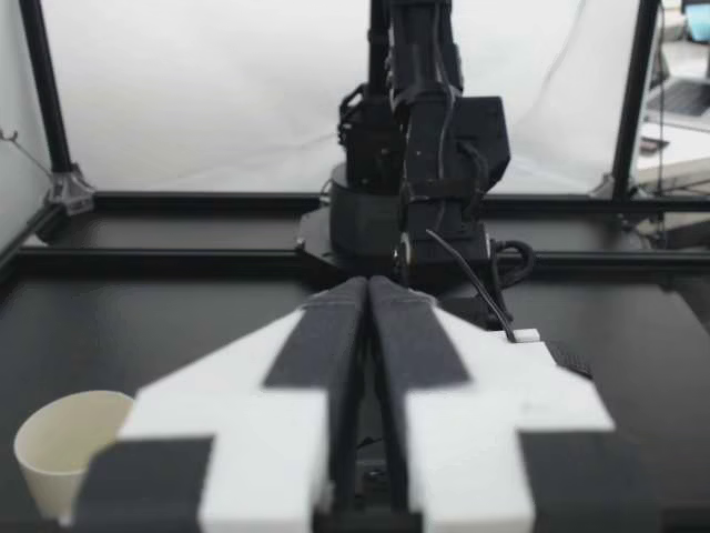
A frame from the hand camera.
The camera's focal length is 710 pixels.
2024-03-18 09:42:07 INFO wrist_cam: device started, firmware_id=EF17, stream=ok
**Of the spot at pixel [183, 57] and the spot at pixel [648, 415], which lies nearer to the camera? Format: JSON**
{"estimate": "spot at pixel [648, 415]"}

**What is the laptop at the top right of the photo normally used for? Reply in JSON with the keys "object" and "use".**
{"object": "laptop", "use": "computer work such as typing, programming and browsing"}

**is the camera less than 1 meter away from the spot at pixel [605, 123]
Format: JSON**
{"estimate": true}

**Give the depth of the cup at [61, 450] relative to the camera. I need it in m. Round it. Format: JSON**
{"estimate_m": 0.43}

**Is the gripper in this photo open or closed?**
The gripper is closed, with its two fingers close together.

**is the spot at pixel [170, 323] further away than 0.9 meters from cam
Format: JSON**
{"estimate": false}

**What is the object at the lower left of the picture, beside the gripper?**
A cream-coloured cup

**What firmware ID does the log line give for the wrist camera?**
The log line gives the firmware ID as EF17.

